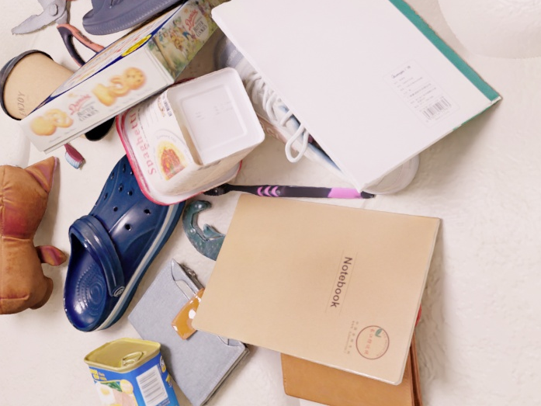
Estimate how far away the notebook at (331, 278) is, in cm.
64.9
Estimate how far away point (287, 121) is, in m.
0.613
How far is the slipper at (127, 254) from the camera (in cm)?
80.0
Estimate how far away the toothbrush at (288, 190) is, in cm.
70.1
